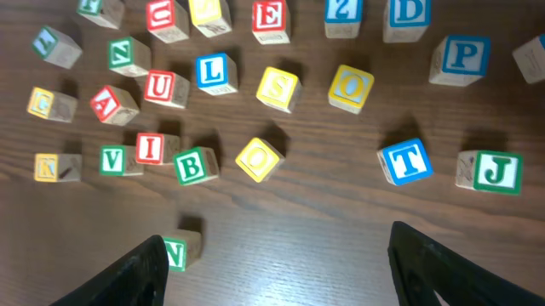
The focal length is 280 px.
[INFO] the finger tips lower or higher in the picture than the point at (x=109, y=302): higher
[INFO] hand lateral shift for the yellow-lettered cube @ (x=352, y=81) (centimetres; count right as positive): 6.8
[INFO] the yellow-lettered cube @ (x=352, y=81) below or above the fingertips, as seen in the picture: above
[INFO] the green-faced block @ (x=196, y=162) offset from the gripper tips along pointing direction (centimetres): 15.7
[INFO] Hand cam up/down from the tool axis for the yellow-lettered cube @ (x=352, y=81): up
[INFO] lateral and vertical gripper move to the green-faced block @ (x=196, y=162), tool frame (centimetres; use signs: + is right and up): -6.9, -4.5
